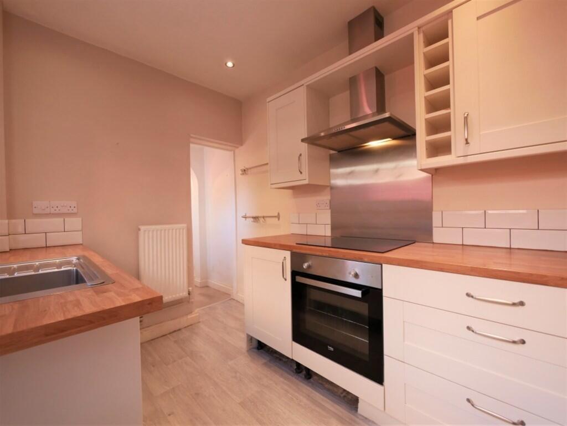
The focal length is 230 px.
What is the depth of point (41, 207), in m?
1.659
